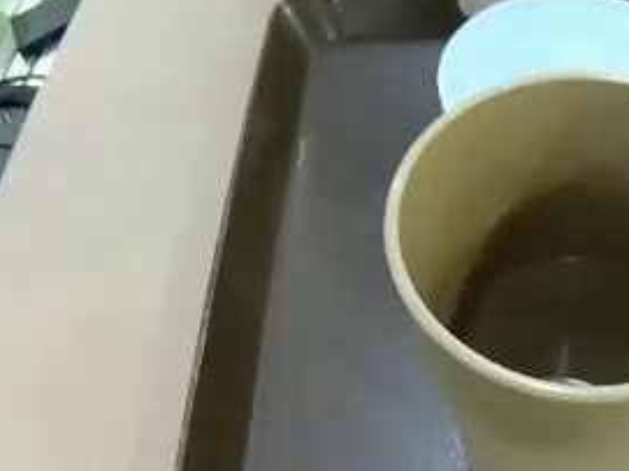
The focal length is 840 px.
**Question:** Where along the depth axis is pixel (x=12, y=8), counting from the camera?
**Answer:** 82.6 cm

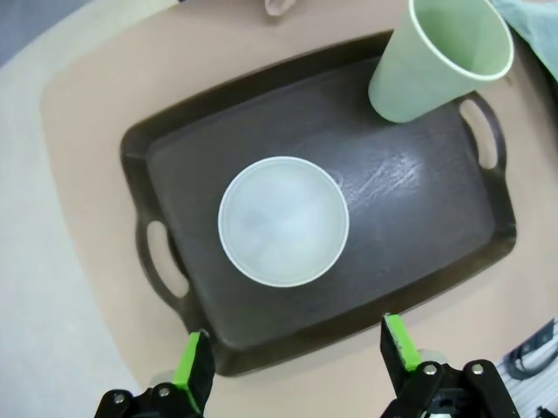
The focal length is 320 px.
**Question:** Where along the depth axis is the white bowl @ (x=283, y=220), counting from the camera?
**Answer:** 30.9 cm

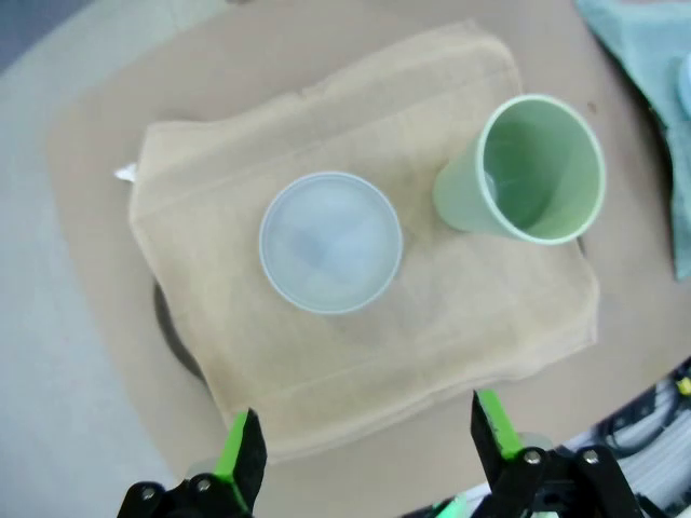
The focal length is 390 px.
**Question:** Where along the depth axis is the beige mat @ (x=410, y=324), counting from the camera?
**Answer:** 37.6 cm

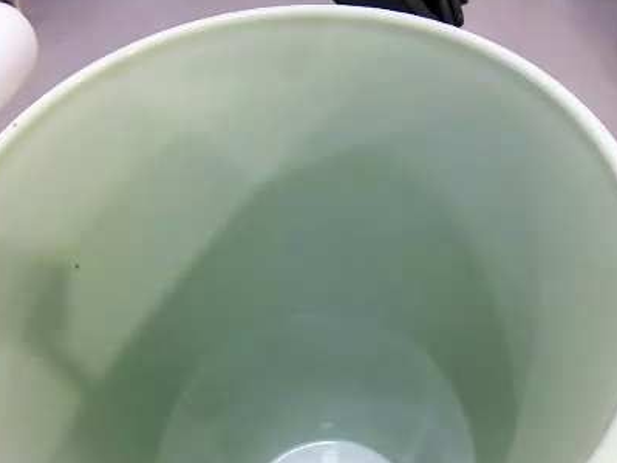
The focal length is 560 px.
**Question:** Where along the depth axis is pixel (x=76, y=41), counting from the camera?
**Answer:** 265.0 cm

